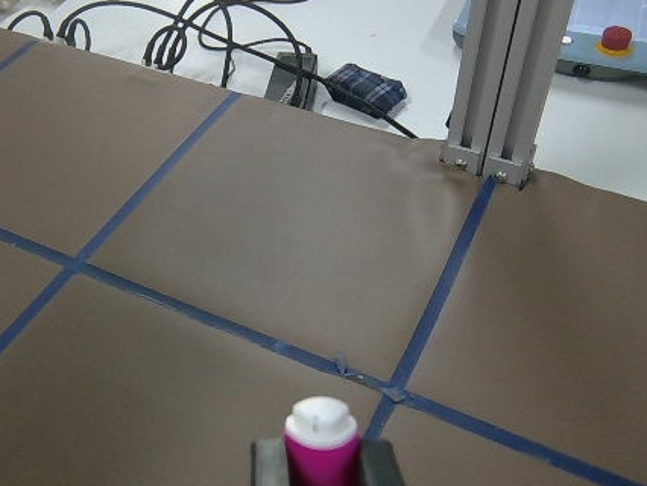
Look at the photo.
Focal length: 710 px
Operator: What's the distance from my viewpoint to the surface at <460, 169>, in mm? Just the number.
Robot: 576
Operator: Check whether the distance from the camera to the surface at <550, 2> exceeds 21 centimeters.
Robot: Yes.
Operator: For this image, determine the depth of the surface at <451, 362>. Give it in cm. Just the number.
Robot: 45.7
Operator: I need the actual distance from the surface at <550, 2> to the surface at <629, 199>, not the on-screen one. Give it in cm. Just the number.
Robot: 17.9
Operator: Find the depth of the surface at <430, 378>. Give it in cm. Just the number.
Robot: 44.8
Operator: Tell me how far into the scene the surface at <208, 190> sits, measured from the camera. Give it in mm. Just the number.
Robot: 567
